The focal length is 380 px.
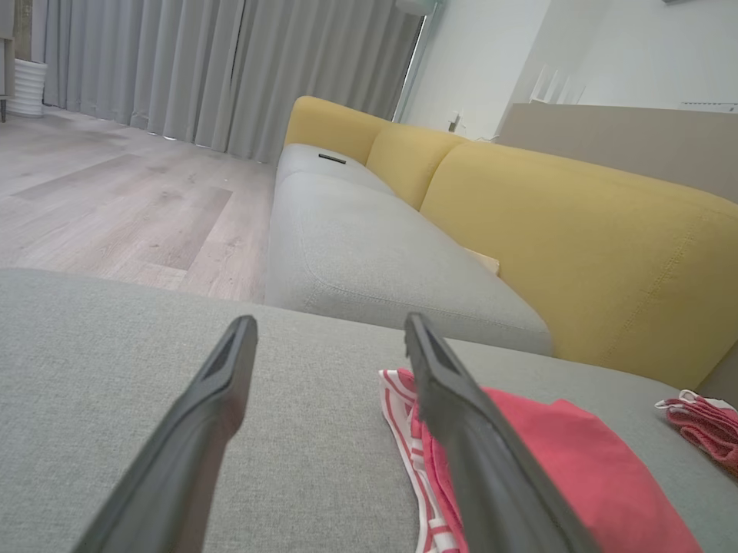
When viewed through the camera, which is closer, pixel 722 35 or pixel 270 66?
pixel 722 35

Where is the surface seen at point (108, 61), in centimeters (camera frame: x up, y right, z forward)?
(181.8, -218.4, 294.5)

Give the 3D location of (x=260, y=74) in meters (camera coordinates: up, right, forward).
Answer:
(1.767, -0.951, 3.252)

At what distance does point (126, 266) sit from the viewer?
42.87 inches

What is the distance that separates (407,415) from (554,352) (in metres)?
0.670

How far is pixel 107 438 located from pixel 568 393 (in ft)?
1.552

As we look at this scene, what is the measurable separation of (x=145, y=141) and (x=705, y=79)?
320.4 cm

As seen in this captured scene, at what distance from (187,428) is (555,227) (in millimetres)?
1024

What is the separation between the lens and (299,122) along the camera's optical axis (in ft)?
8.897

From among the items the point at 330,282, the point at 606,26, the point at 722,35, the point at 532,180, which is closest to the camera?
the point at 330,282

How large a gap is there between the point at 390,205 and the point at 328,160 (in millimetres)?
833

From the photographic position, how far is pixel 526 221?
1057 millimetres

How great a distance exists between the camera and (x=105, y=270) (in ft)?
3.358

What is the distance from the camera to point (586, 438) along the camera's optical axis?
0.285 metres

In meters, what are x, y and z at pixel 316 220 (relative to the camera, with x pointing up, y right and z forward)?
(0.138, -0.130, 0.920)

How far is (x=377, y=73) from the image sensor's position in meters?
3.468

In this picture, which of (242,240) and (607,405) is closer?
(607,405)

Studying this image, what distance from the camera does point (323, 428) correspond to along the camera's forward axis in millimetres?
274

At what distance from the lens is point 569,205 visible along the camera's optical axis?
94.0cm

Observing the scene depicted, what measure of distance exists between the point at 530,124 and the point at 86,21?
11.406 feet

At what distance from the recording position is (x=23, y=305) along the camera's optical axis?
0.296m

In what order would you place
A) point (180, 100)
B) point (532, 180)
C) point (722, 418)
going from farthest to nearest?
point (180, 100)
point (532, 180)
point (722, 418)

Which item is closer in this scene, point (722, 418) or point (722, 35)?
point (722, 418)
